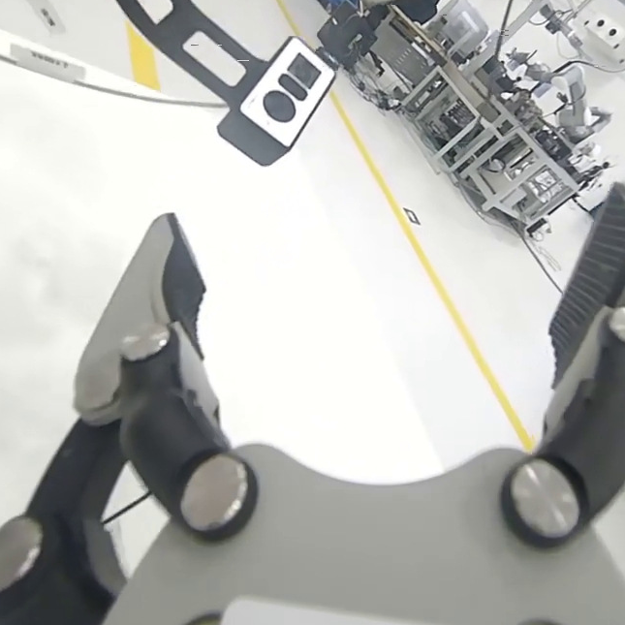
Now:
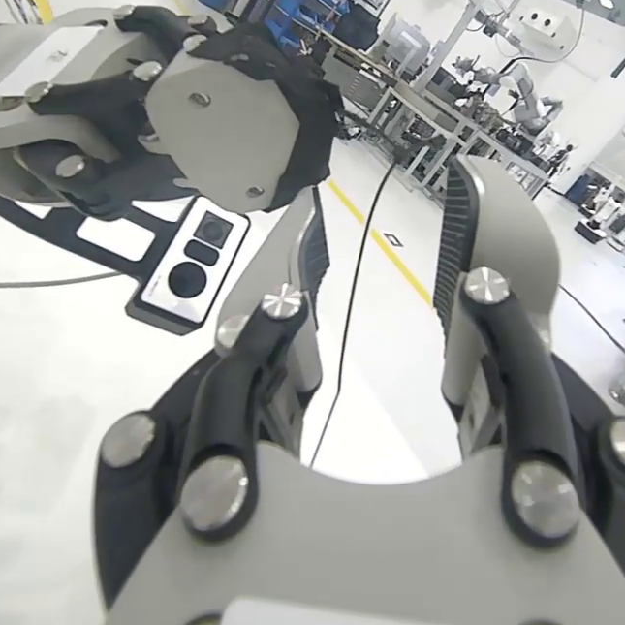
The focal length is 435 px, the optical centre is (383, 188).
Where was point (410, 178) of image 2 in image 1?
[439, 161]
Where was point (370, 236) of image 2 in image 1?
[390, 209]
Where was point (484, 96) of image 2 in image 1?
[531, 94]
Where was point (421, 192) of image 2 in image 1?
[447, 176]
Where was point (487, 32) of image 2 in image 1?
[550, 28]
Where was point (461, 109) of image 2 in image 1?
[506, 102]
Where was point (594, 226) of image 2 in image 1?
hidden
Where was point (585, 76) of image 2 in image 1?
out of view
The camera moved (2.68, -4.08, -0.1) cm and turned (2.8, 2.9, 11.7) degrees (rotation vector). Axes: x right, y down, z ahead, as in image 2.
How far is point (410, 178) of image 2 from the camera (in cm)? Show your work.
In image 1: (439, 161)
Lens distortion: small
With the camera's turn undone = (439, 161) rotated by (-2.8, -2.9, -11.7) degrees = (412, 174)
Disparity in y = 174 − 178 = -4 px, too small to triangulate
Depth ≈ 411.6 cm
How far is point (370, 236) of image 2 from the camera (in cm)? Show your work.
In image 1: (390, 209)
Lens distortion: small
With the camera's turn undone = (390, 209) rotated by (-2.8, -2.9, -11.7) degrees = (374, 231)
Disparity in y = 231 − 236 = -5 px, too small to triangulate
Depth ≈ 269.0 cm
